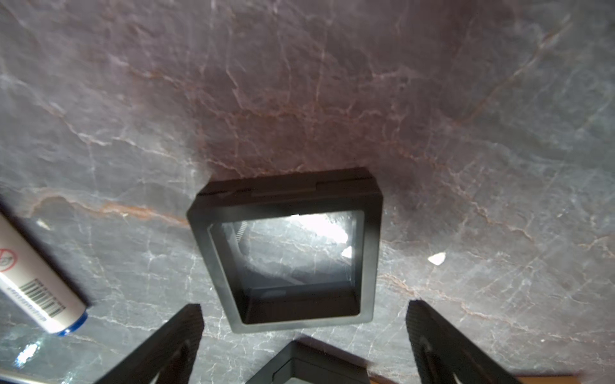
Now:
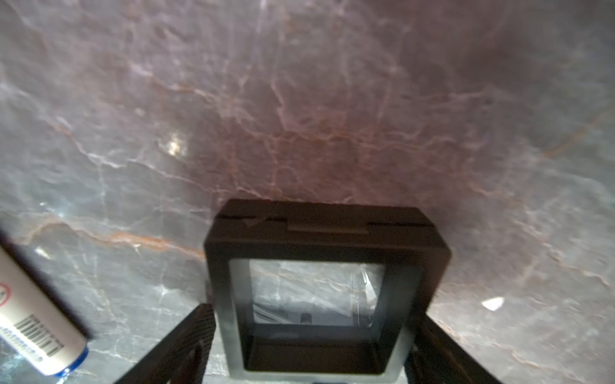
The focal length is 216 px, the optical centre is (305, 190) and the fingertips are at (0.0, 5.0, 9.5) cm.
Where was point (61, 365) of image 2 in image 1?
[62, 326]
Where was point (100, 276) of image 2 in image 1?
[94, 244]
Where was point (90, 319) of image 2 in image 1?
[87, 286]
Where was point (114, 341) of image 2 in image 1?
[110, 306]
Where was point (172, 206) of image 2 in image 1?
[152, 178]
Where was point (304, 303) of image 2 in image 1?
[274, 263]
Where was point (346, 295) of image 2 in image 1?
[310, 255]
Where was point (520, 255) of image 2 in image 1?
[452, 213]
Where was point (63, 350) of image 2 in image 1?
[64, 311]
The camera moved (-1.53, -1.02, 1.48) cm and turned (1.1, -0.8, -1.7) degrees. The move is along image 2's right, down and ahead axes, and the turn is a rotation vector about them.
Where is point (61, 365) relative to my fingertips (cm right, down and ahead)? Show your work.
In image 1: (62, 326)
Lens distortion: small
With the camera's turn undone = (62, 326) rotated by (-1.1, 0.8, 1.7) degrees = (62, 322)
Parallax in y = 322 - 365 = -43 px
Pixels from centre = 322 - 190 = 132 px
Depth = (focal length · move down - pixels from centre · move ahead) / parallax = (216 · (-1.02) - 132 · 1.48) / (-43) = (-220.32 - 195.36) / (-43) = -415.68 / (-43) = 9.7 cm
Right of the camera ≈ -11.1 cm
Down from the camera ≈ 7.4 cm
From the fingertips = (right, down, depth) - fingertips = (-11.1, 7.4, 9.7) - (0.0, 5.0, 9.5) = (-11.1, 2.4, 0.2) cm
Between the fingers? no
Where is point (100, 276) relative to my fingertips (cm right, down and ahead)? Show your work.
In image 1: (94, 244)
Lens distortion: small
With the camera's turn undone = (94, 244) rotated by (-1.1, 0.8, 1.7) degrees = (97, 241)
Parallax in y = 241 - 276 = -35 px
Pixels from centre = 241 - 190 = 51 px
Depth = (focal length · move down - pixels from centre · move ahead) / parallax = (216 · (-1.02) - 51 · 1.48) / (-35) = (-220.32 - 75.48) / (-35) = -295.8 / (-35) = 8.5 cm
Right of the camera ≈ -8.1 cm
Down from the camera ≈ 3.2 cm
From the fingertips = (right, down, depth) - fingertips = (-8.1, 3.2, 8.5) - (0.0, 5.0, 9.5) = (-8.1, -1.8, -1.0) cm
Between the fingers? no
